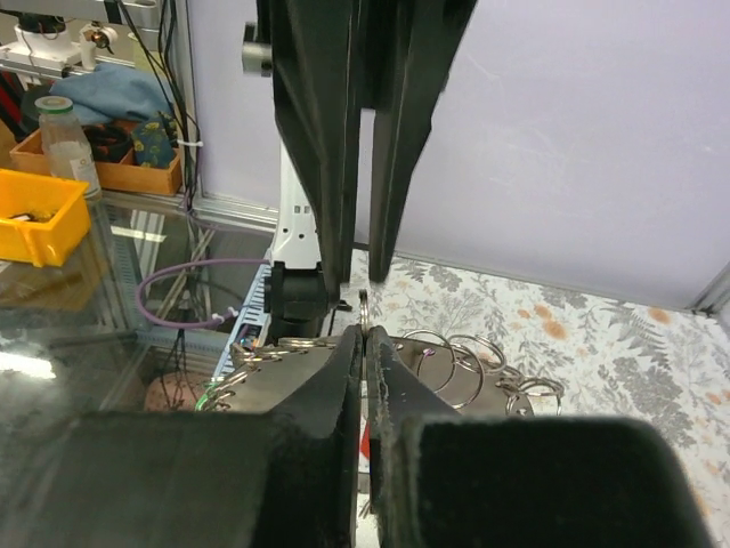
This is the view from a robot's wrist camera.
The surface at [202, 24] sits 64 cm from the camera.
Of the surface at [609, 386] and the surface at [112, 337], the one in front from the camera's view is the surface at [112, 337].
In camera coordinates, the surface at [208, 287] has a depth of 67 cm.
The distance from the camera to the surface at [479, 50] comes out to 64 cm.
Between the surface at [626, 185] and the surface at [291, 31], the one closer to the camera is the surface at [291, 31].
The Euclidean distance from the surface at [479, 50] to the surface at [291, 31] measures 60 cm.
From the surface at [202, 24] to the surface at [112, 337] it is 46 cm.
